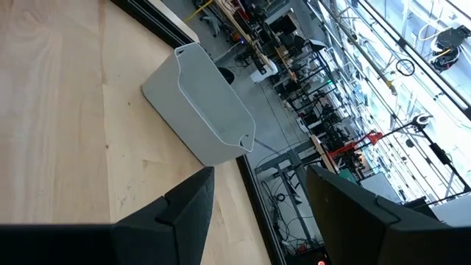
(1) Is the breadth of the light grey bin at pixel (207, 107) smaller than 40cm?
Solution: yes
